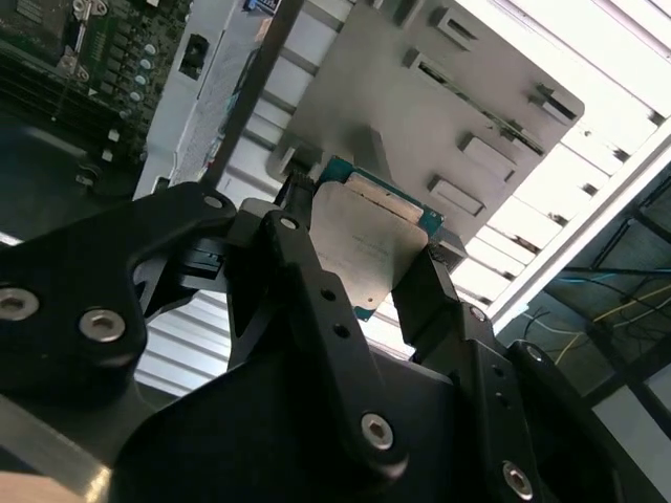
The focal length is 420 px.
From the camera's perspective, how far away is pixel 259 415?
0.219 feet

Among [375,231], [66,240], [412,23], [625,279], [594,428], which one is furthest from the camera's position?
[625,279]

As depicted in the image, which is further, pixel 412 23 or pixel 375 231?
pixel 412 23

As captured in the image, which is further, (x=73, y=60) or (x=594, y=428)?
(x=73, y=60)

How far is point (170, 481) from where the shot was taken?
0.171 feet

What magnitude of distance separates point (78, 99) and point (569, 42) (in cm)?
41.8

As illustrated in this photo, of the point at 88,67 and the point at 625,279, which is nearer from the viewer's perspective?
the point at 88,67

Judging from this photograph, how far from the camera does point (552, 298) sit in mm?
1441

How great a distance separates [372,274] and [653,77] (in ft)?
1.212

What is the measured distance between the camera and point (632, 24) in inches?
13.30

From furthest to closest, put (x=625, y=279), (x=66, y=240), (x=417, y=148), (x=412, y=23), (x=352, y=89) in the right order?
(x=625, y=279) → (x=417, y=148) → (x=352, y=89) → (x=412, y=23) → (x=66, y=240)

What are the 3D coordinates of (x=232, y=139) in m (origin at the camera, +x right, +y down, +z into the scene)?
(-0.090, -0.096, 0.368)

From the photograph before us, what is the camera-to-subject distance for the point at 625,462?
0.088 metres

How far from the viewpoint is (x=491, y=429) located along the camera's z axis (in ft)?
0.251

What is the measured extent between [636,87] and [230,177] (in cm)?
37.8

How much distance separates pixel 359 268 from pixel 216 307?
14.59 inches

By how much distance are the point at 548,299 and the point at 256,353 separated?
1.560 meters

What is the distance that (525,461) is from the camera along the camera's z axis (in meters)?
0.073

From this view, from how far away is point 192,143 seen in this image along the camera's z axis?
0.828 feet

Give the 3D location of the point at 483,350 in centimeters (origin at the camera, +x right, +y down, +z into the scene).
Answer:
(3.7, 2.5, 10.1)

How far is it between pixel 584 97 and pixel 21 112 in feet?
1.624

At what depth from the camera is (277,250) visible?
98mm

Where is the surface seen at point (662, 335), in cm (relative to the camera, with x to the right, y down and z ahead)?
(123.3, 32.9, 154.2)
